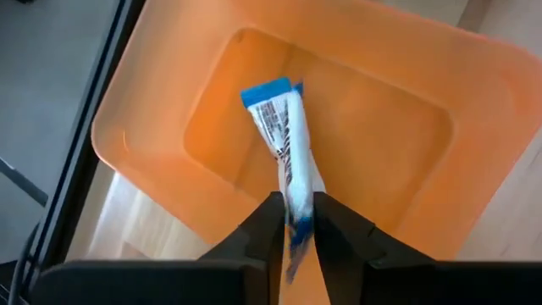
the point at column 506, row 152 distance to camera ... 145 mm
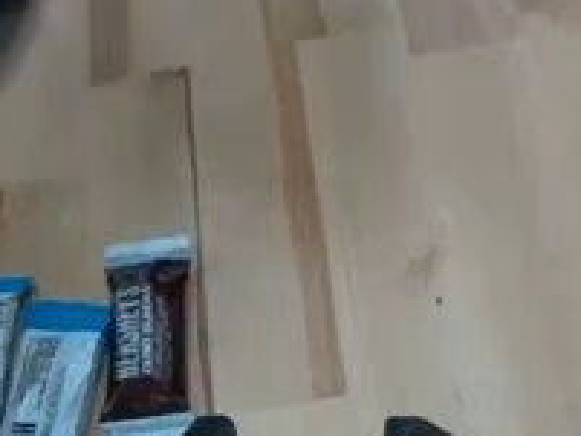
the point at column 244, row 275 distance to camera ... 327 mm
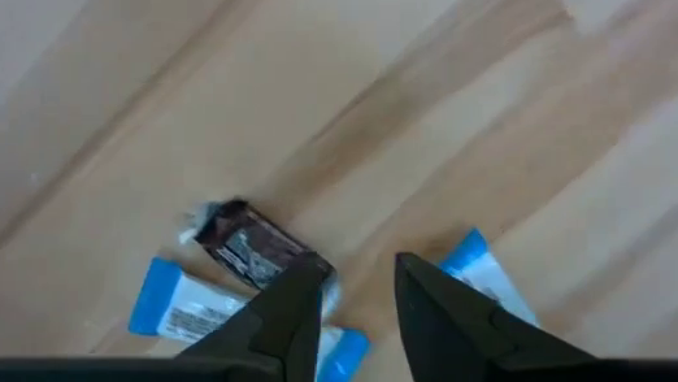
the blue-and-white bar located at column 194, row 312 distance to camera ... 164 mm
